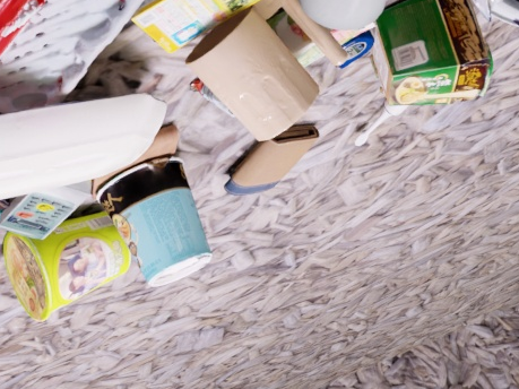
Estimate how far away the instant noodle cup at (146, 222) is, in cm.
118.0
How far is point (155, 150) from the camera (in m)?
1.164
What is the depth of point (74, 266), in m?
1.176
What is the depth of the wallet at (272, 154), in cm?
131.2
